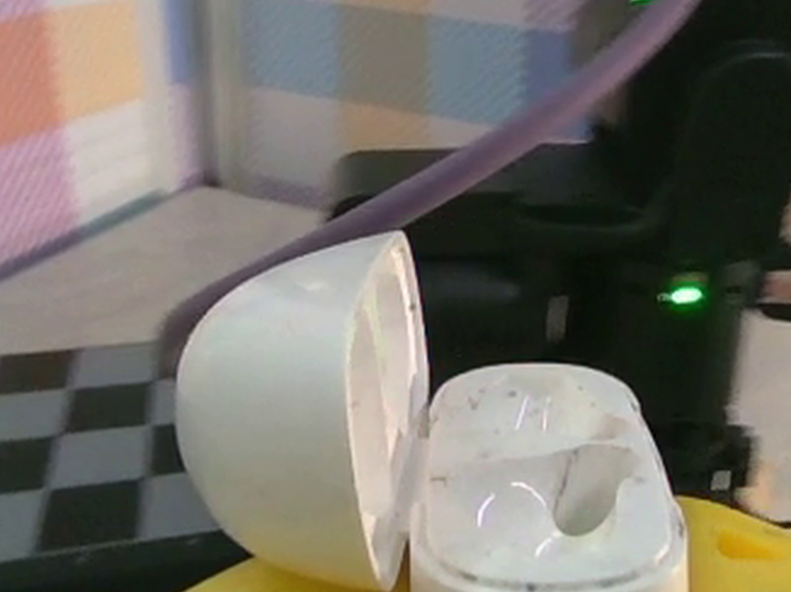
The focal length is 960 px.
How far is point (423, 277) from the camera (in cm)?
24.8
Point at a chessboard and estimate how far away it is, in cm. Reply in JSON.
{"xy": [8, 496], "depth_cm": 39.6}
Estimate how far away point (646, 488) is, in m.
0.069
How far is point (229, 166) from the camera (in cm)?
89.7
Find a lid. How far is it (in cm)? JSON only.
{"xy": [299, 416], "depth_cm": 6.3}
